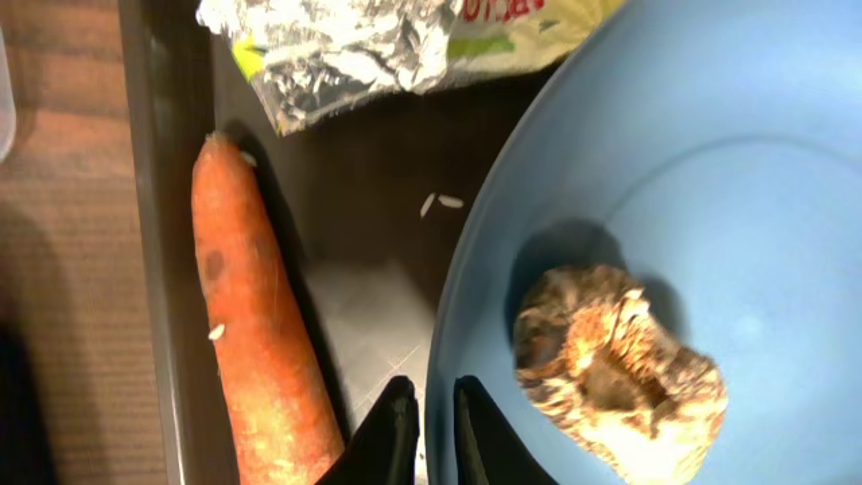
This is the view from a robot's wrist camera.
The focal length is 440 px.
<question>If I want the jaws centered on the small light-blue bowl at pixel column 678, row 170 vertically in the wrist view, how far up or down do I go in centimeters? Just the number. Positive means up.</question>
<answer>3.8</answer>
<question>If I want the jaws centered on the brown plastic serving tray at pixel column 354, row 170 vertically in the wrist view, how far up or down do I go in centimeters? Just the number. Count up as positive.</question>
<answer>3.7</answer>
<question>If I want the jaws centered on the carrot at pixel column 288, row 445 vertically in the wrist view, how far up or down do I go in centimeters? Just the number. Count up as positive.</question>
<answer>-2.2</answer>
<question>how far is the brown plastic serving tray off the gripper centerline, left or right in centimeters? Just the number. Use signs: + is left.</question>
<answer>2.1</answer>
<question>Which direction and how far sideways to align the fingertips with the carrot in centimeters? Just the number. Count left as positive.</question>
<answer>3.6</answer>
